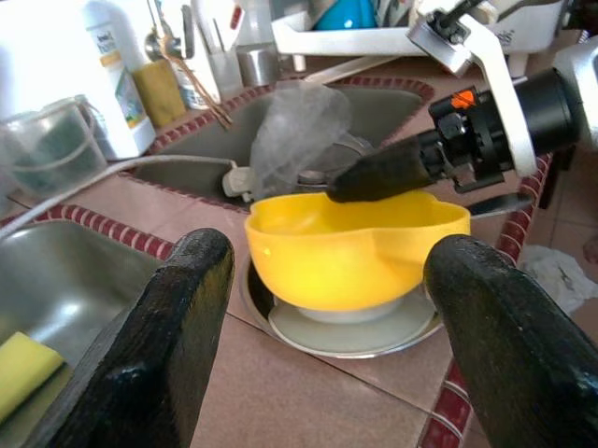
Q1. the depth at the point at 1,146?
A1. 40.1 cm.

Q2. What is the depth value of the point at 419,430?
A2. 19.0 cm.

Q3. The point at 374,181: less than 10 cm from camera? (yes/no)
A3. No.

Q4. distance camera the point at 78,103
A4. 45.8 cm.

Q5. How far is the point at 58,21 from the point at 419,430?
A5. 53.3 cm.

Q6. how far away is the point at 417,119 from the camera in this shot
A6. 49.2 cm.

